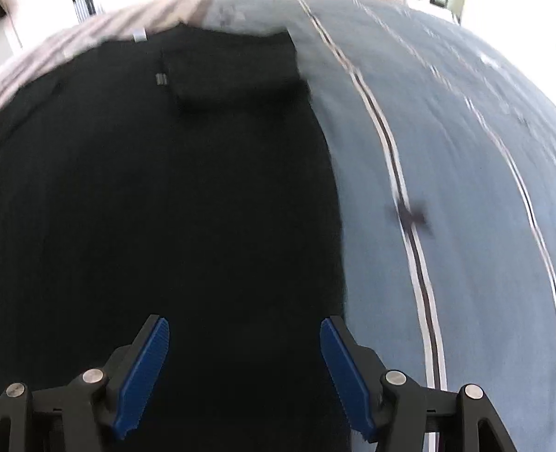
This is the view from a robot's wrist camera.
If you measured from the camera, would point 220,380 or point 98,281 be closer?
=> Point 220,380.
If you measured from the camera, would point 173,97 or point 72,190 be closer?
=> Point 72,190.
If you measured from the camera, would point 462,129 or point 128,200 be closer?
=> Point 128,200.
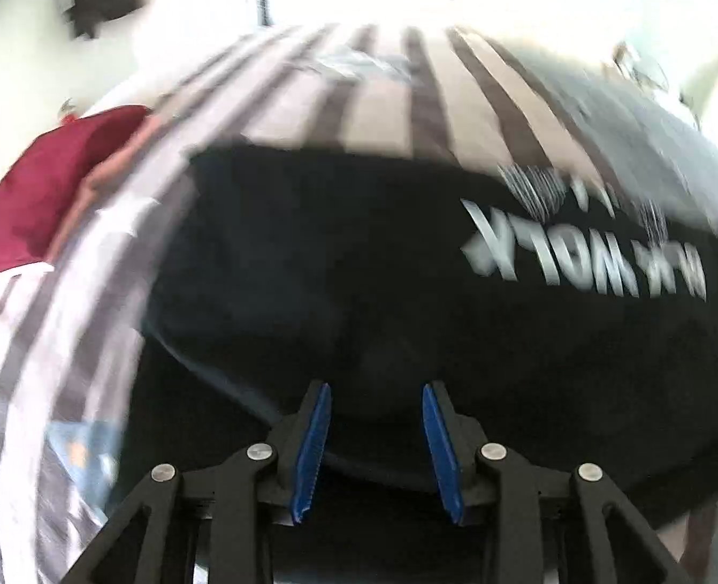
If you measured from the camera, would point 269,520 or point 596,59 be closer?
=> Point 269,520.
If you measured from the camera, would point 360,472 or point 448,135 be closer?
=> Point 360,472.
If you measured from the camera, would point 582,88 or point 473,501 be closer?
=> Point 473,501.
